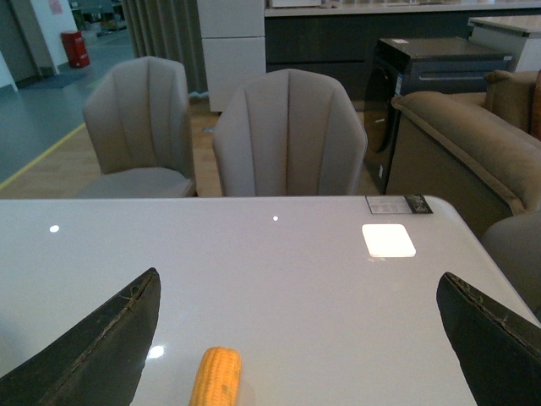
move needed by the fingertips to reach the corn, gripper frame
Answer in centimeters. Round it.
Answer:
Left by 7 centimeters; down by 28 centimeters; forward by 15 centimeters.
